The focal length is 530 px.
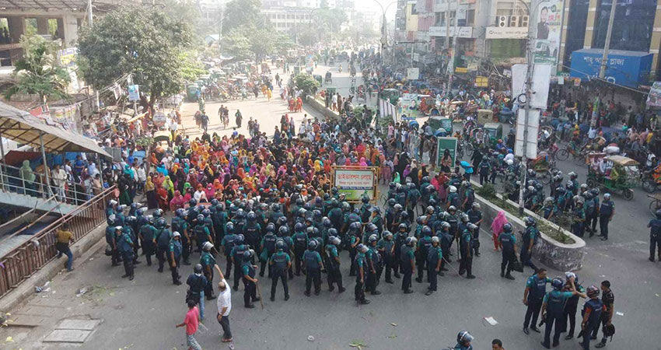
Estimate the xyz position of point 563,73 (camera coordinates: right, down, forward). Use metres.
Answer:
(15.25, -6.65, 34.72)

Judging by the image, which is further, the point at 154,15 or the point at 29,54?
the point at 154,15

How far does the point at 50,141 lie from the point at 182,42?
18.2 meters

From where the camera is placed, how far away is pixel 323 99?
40.1 m

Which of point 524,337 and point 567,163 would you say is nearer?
point 524,337

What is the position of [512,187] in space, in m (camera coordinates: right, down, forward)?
(5.80, 0.41, 16.86)

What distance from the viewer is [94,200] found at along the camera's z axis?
14695 mm

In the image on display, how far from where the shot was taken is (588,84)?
31.2 m

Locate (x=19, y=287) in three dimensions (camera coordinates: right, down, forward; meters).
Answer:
(-6.41, 2.32, 10.94)

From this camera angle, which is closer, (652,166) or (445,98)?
(652,166)

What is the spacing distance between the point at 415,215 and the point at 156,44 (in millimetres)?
19135

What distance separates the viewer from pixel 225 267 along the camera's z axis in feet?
41.5

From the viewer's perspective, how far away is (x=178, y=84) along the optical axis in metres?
29.9

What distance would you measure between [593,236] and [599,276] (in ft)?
8.78

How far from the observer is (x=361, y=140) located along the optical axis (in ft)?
70.1

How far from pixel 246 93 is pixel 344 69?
3466cm

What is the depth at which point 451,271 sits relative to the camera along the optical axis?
39.9 ft

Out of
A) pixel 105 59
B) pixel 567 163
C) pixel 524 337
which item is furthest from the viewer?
pixel 105 59

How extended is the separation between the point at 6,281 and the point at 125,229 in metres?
2.45

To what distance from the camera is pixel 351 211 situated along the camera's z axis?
1341 cm

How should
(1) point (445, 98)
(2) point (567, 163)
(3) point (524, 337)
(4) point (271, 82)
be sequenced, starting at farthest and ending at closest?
1. (4) point (271, 82)
2. (1) point (445, 98)
3. (2) point (567, 163)
4. (3) point (524, 337)

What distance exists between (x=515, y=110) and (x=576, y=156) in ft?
24.5

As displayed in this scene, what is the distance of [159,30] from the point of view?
30.0 m
